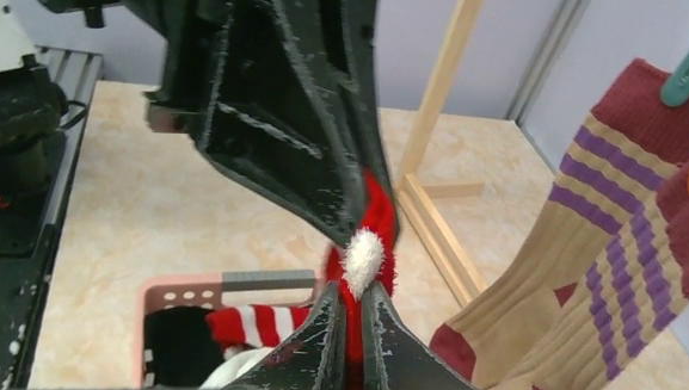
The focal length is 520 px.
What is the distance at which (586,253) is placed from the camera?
338 mm

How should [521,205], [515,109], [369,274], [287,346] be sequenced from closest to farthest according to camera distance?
[287,346] → [369,274] → [521,205] → [515,109]

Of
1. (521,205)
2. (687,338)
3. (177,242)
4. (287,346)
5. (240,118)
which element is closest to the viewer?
(287,346)

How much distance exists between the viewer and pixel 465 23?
0.55 metres

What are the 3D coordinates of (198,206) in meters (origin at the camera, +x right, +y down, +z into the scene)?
(-0.168, 0.015, 0.607)

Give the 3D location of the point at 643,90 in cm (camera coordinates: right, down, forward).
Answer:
(17.0, -6.0, 28.6)

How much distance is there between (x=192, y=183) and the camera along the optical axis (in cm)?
63.5

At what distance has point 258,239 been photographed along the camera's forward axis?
0.59m

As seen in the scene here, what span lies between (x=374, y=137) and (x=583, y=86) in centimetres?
78.8

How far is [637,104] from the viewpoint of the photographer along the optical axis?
290 millimetres

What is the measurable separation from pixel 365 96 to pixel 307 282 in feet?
0.96

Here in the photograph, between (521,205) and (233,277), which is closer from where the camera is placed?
(233,277)

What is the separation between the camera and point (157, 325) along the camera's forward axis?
400 millimetres

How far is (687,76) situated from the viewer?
265mm

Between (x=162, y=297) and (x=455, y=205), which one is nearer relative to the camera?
(x=162, y=297)

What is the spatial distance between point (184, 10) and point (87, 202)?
0.45 metres

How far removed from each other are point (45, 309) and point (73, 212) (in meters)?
0.13

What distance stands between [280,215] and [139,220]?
0.16 metres

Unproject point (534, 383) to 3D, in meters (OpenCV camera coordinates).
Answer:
(0.116, 0.115, 0.302)

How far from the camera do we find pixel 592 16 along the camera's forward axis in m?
0.84

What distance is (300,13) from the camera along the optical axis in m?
0.18

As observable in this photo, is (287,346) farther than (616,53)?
No

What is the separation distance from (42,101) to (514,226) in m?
0.58
